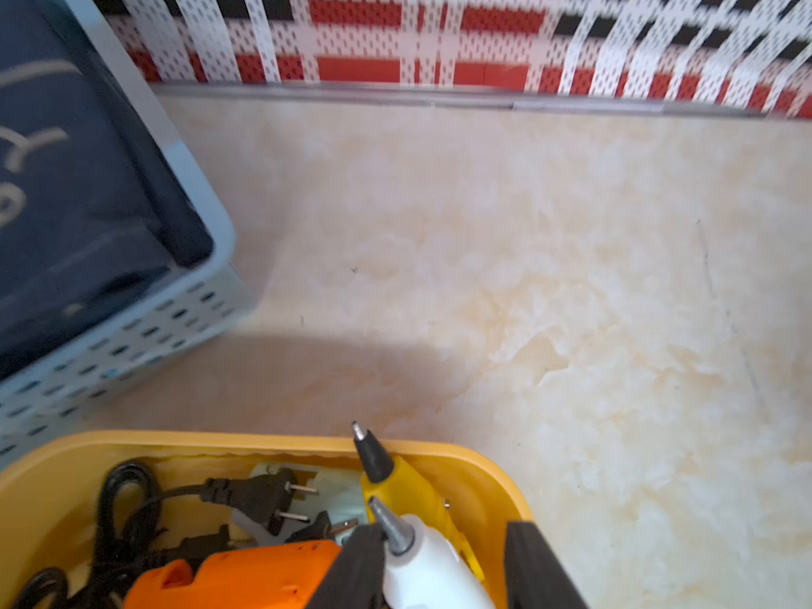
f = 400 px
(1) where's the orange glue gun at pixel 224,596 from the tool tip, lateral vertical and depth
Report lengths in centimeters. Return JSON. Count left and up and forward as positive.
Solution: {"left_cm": 8.8, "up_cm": -8.0, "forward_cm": 3.5}
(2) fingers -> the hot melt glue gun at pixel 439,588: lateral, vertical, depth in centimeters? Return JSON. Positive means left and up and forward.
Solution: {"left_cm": 0.0, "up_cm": -5.5, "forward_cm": 2.3}
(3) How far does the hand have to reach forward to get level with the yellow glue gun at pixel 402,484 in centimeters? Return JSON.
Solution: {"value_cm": 5.7}
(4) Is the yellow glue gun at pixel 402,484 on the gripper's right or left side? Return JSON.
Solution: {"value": "left"}
